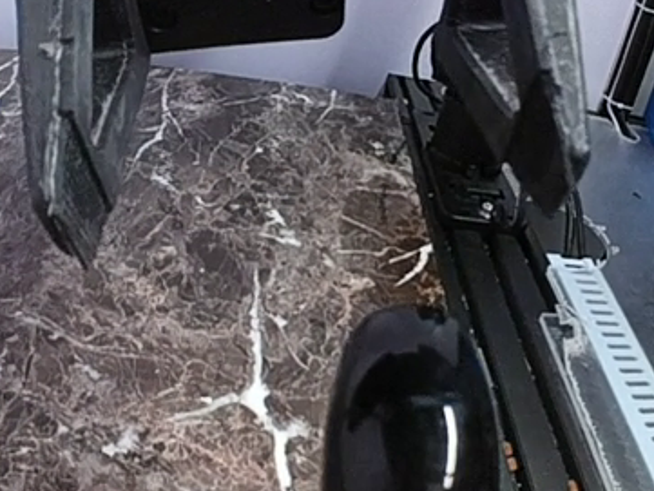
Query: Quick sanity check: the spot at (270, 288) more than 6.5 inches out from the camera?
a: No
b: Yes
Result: b
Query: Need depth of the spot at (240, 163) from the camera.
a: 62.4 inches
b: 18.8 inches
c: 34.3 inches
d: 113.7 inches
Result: b
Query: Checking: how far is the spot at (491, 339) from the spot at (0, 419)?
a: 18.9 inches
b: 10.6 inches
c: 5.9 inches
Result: b
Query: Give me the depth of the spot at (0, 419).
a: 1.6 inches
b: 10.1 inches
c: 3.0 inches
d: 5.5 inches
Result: b
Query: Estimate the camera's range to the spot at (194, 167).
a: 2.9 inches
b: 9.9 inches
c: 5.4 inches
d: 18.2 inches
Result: d
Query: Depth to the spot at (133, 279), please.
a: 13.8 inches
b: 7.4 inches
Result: a
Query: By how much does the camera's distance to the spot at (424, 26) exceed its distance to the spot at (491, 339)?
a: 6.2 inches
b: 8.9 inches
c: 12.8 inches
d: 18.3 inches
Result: c
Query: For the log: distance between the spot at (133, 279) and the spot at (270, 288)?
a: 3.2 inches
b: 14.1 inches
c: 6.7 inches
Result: a
